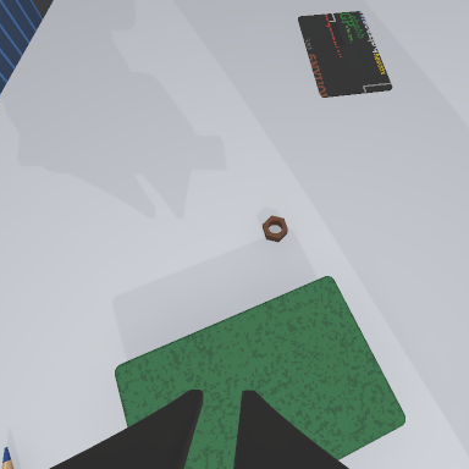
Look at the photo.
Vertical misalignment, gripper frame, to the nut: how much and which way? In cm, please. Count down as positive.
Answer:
-5.0
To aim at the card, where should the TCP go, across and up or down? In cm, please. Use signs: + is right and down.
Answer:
(7.5, -17.7)
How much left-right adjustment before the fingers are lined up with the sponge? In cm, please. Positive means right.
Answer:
1.7
